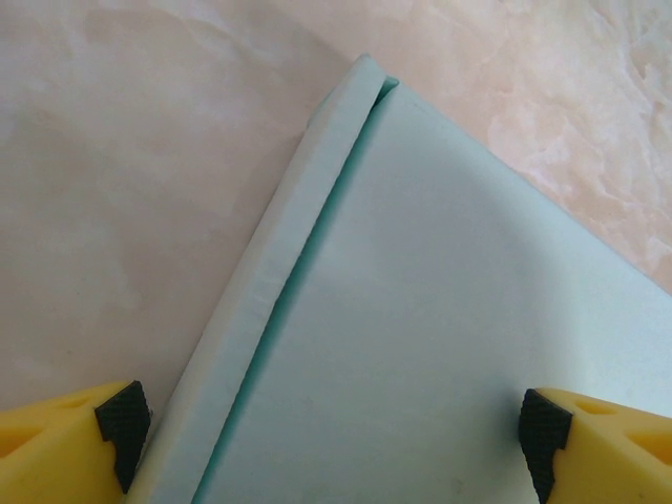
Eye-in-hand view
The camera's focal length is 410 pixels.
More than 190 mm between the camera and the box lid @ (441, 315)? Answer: no
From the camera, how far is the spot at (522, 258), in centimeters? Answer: 9.8 cm
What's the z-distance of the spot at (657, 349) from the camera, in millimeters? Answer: 115 mm
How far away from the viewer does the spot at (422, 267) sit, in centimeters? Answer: 9.1 cm
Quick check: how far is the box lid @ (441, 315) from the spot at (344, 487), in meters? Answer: 0.041 m
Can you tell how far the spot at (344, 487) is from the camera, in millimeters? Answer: 82 mm
